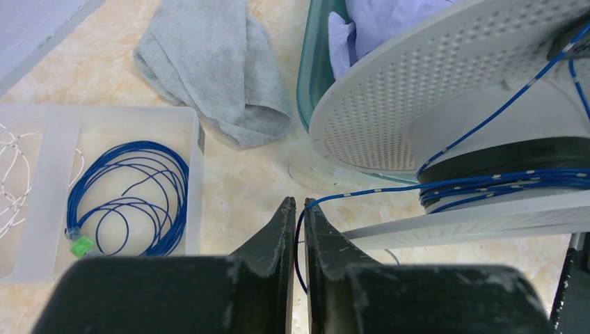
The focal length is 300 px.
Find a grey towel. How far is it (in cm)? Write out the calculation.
Location: (209, 69)
Edges: (157, 90), (272, 52)
Size in the image = √((272 − 157)² + (90 − 52)²) = 121 px
True size ≈ 14.9 cm
Distance from the camera = focal length × true size / size in the image = 300 × 14.9 / 121 = 36.9 cm
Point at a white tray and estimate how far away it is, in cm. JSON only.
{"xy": [104, 117], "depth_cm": 32.9}
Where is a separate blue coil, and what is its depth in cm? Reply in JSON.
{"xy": [177, 198], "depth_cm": 34.0}
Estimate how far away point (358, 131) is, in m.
0.167
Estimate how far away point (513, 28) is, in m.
0.102
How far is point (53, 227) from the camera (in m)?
0.310
